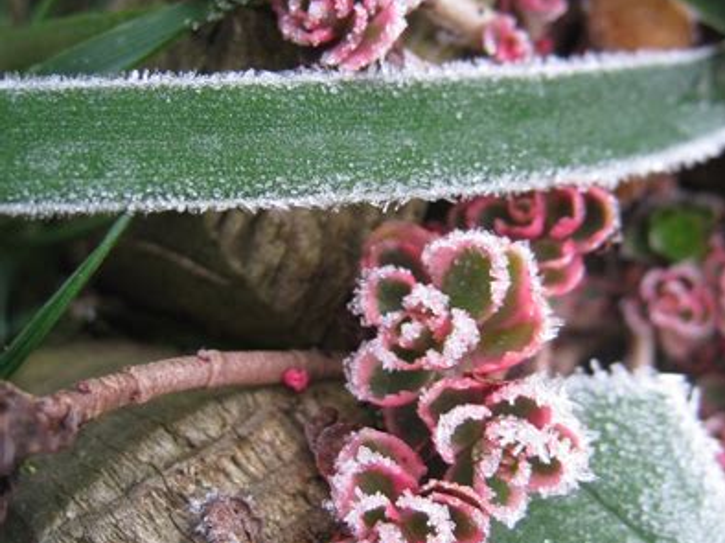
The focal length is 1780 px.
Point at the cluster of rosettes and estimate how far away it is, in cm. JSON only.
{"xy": [444, 422], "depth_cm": 17.1}
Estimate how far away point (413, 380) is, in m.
0.18
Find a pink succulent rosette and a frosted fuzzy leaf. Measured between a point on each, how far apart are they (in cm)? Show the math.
Pink succulent rosette: pixel (448, 317), depth ≈ 17.3 cm
Frosted fuzzy leaf: pixel (641, 538), depth ≈ 18.4 cm
Offset in the image plane ≈ 3.0 cm
Depth offset = 18.4 - 17.3 = 1.1 cm
Distance = sqrt(offset in the image plane^2 + depth offset^2) = sqrt(3.0^2 + 1.1^2) = 3.2 cm
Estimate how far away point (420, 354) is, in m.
0.17
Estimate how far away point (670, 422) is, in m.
0.19
